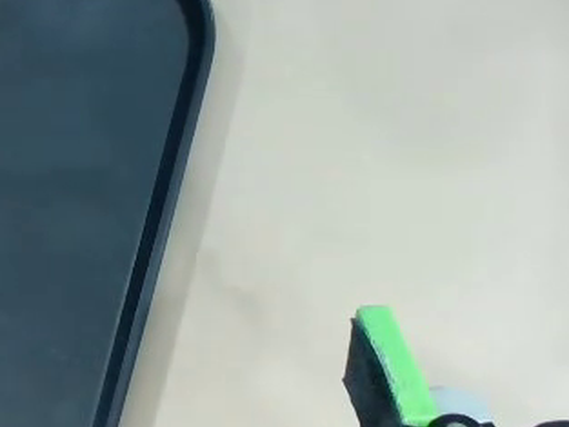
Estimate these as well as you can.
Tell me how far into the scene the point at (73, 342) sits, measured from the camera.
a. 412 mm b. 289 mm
b. 289 mm
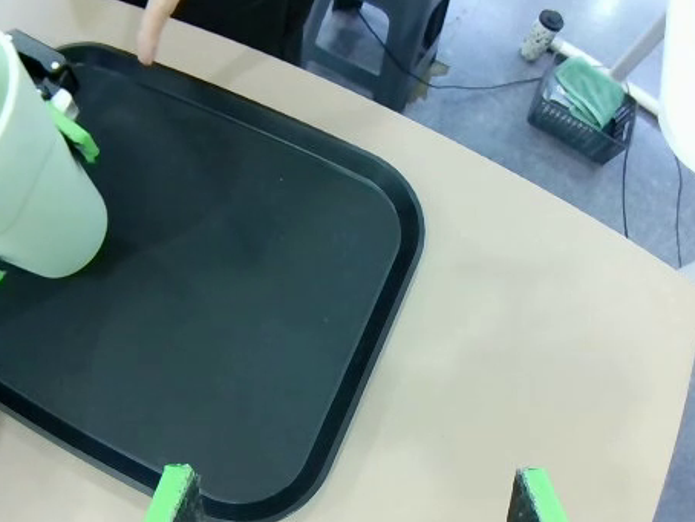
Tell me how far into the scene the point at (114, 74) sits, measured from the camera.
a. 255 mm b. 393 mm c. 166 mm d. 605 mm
b. 393 mm
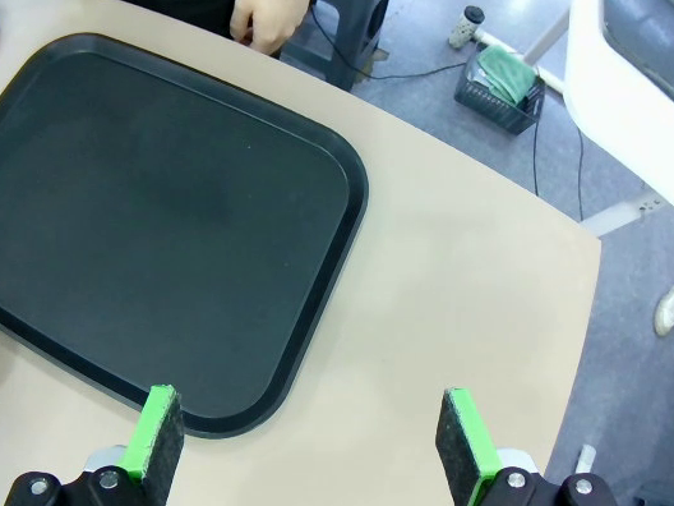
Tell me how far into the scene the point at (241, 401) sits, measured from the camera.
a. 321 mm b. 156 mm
a. 321 mm
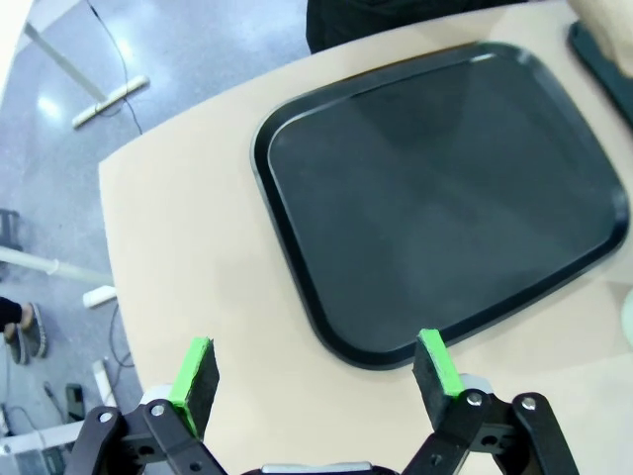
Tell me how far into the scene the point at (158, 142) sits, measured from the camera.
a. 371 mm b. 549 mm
a. 371 mm
